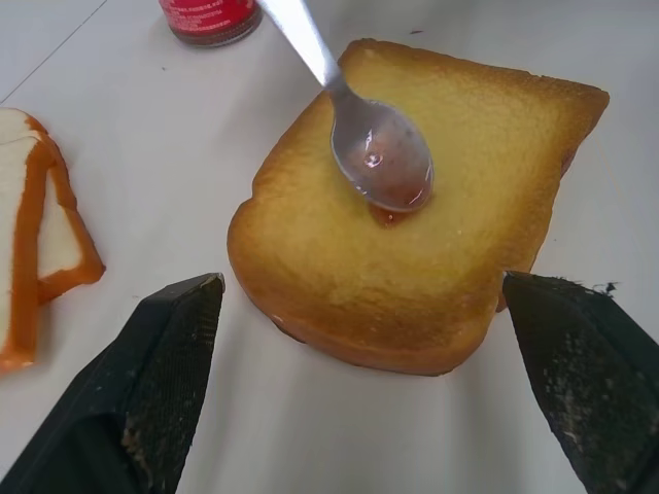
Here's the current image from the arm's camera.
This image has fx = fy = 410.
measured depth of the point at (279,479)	5 in
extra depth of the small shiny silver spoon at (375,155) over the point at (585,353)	2 in
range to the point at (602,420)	3 in
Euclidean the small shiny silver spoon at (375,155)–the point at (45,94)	10 in
